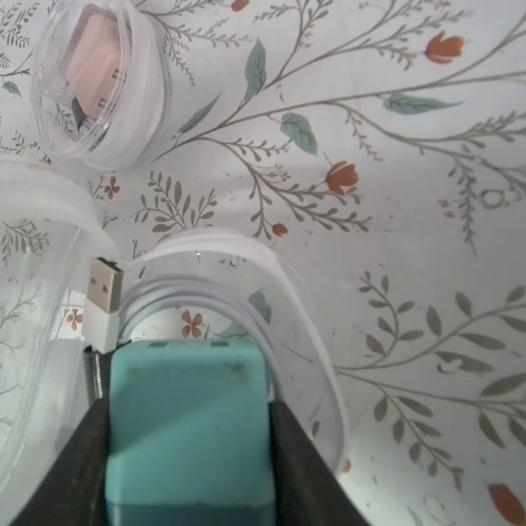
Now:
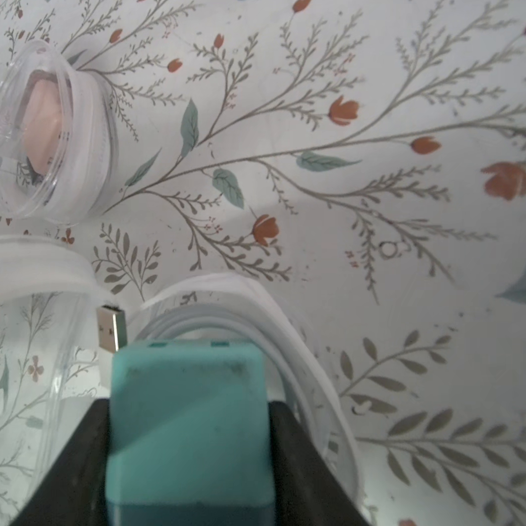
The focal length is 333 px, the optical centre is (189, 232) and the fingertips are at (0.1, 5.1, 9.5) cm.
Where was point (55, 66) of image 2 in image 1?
[111, 0]
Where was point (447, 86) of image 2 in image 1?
out of view
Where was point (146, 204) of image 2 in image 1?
[202, 151]
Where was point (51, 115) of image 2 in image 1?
[107, 52]
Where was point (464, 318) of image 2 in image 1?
out of view
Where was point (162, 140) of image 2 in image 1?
[222, 84]
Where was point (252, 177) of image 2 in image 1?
[328, 122]
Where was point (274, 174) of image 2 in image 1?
[356, 117]
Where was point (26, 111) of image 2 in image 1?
[77, 48]
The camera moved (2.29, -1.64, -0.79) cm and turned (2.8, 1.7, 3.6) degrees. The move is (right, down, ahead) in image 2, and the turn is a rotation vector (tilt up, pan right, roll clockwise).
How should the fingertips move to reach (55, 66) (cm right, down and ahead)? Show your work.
Same point in image 1: (111, 0)
Lens distortion: small, but non-square pixels can throw off triangulation
Estimated depth ~ 18.6 cm
Right of the camera ~ -7.5 cm
Down from the camera ~ -8.7 cm
From the fingertips = (right, down, depth) - fingertips = (-7.5, -8.7, 18.6) - (0.1, 5.1, 9.5) = (-7.6, -13.8, 9.1) cm
Would the fingertips close on that exact spot? no
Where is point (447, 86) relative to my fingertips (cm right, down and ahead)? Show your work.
Same point in image 1: out of view, so can't triangulate
Estimated depth ~ 11.6 cm
Right of the camera ~ 9.0 cm
Down from the camera ~ -4.8 cm
From the fingertips = (right, down, depth) - fingertips = (9.0, -4.8, 11.6) - (0.1, 5.1, 9.5) = (8.9, -9.9, 2.1) cm
Would the fingertips close on that exact spot? no
